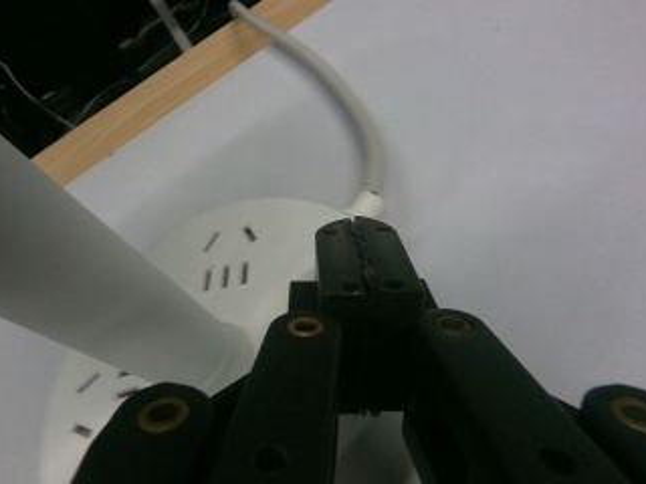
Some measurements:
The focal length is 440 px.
* **measured depth of the point at column 140, row 41:** 58.2 inches
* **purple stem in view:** No
* **the pale stem at column 25, row 265 → the point at column 481, row 359 length:** 2.7 inches
* **the point at column 190, row 75 vs the point at column 192, row 99 closest:** The point at column 192, row 99
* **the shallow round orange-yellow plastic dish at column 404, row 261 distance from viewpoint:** Not in this picture
